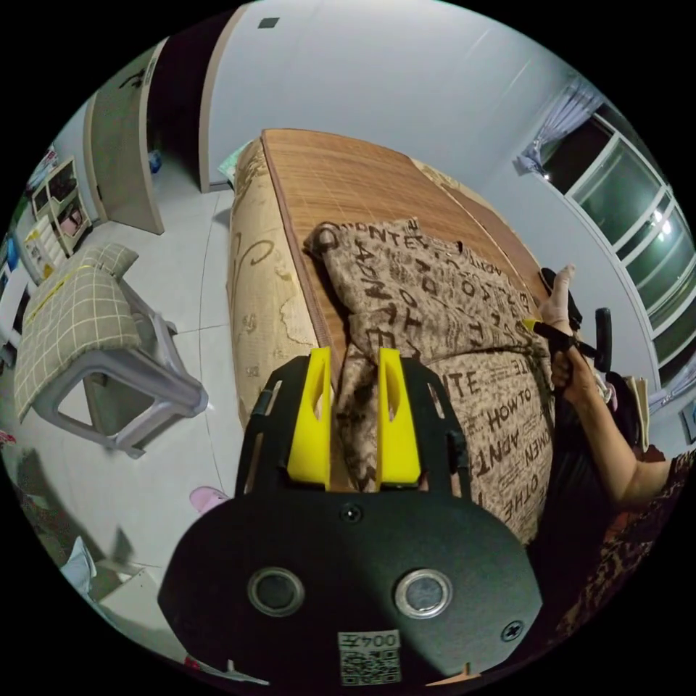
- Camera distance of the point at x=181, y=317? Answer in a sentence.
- The point at x=181, y=317 lies at roughly 730 millimeters from the camera.
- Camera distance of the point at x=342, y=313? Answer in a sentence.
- The point at x=342, y=313 lies at roughly 261 millimeters from the camera.
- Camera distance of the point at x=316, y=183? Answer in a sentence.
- The point at x=316, y=183 lies at roughly 394 millimeters from the camera.
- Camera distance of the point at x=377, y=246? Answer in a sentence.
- The point at x=377, y=246 lies at roughly 335 millimeters from the camera.
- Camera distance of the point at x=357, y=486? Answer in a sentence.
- The point at x=357, y=486 lies at roughly 178 millimeters from the camera.
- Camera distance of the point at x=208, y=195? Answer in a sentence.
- The point at x=208, y=195 lies at roughly 1070 millimeters from the camera.
